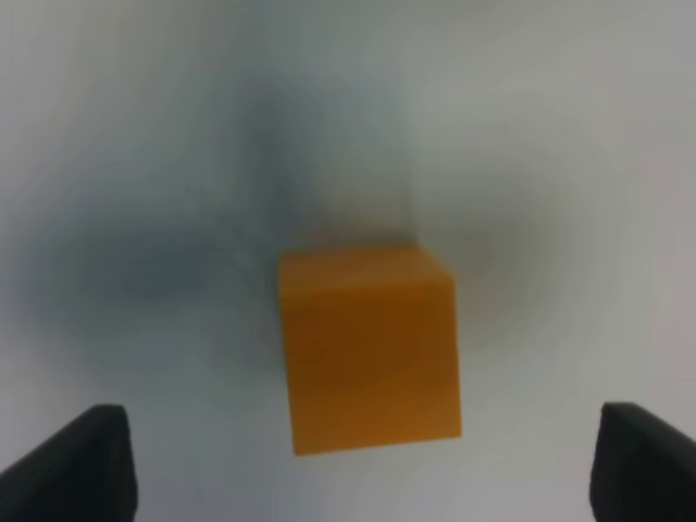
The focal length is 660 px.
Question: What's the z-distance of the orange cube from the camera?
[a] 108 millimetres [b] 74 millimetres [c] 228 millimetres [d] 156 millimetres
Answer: d

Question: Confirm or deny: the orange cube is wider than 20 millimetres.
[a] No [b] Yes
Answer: b

